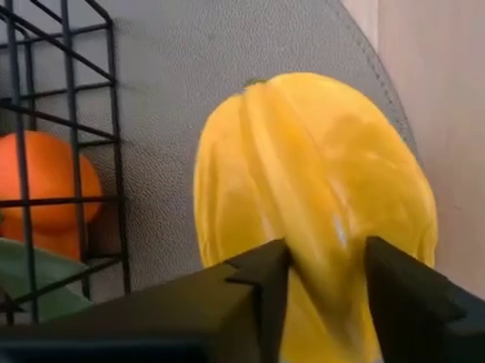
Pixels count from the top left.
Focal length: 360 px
Prompt: Give the distance from the end effector fingertips to the tangerine @ x=48, y=150.
Response: 12.4 centimeters

